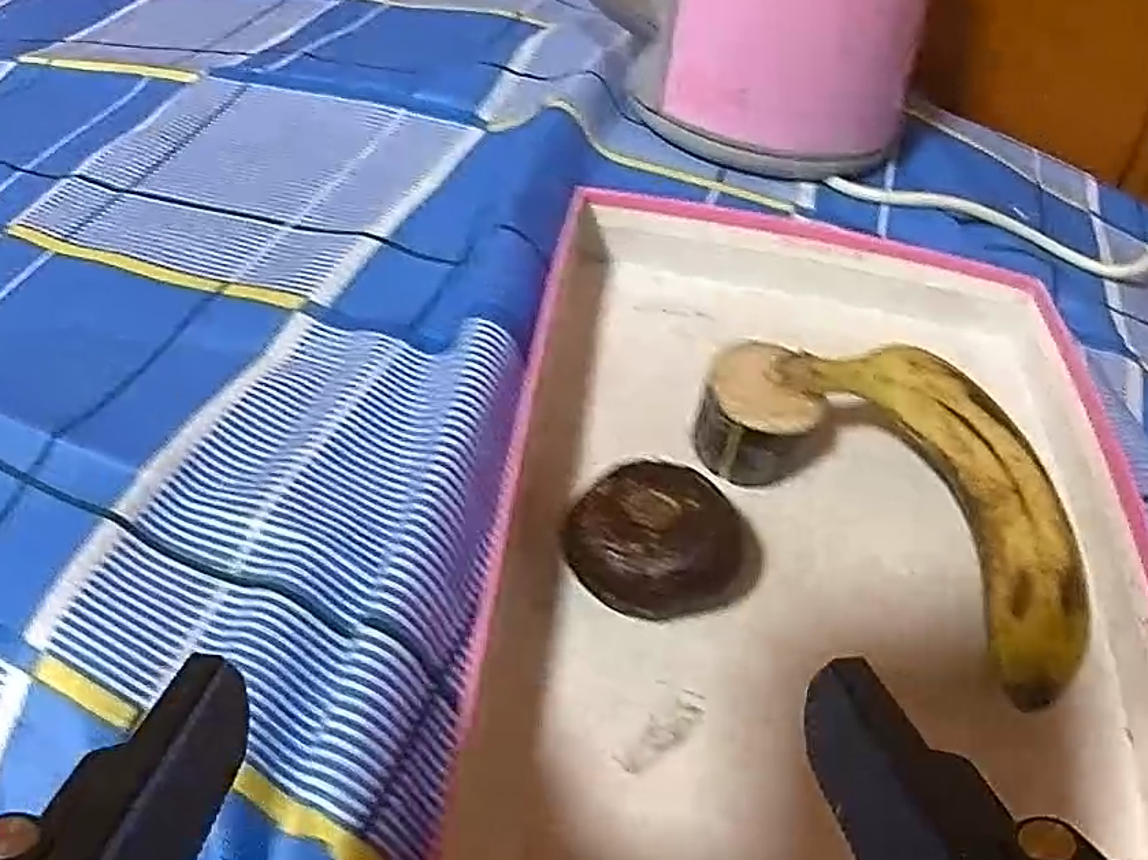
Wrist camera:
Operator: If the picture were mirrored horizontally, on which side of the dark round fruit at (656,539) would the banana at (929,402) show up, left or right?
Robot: left
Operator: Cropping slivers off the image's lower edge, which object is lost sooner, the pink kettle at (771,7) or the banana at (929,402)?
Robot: the banana
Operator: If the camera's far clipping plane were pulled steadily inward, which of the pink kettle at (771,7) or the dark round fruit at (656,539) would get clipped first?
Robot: the pink kettle
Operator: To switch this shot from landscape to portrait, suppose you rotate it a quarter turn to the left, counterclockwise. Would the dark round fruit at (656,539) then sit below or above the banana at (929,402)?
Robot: below
